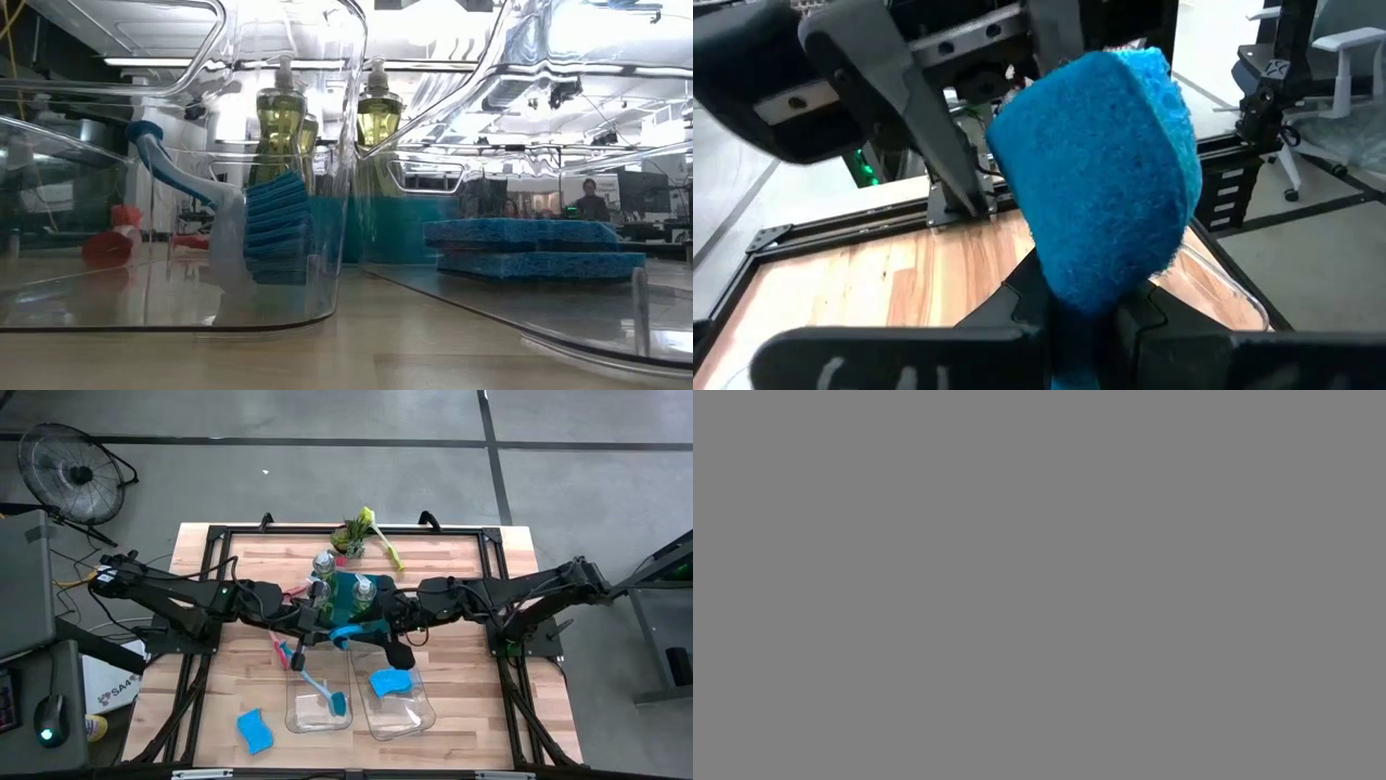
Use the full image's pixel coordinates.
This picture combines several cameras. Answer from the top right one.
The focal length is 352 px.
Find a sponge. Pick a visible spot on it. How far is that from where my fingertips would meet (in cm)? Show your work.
Where the fingertips would meet: pixel (1074, 259), depth ≈ 11.0 cm
Sponge: pixel (1085, 306), depth ≈ 7.6 cm
Ahead = object depth − fingertip depth = 7.6 − 11.0 = -3.4 cm
Right of the fingertips ≈ -0.1 cm
Down from the fingertips ≈ 0.5 cm
Distance = √(ahead² + right² + down²) = √((-3.4)² + (-0.1)² + 0.5²) = 3.4 cm
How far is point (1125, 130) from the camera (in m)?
0.067
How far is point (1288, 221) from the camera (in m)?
1.695
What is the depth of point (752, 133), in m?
0.133
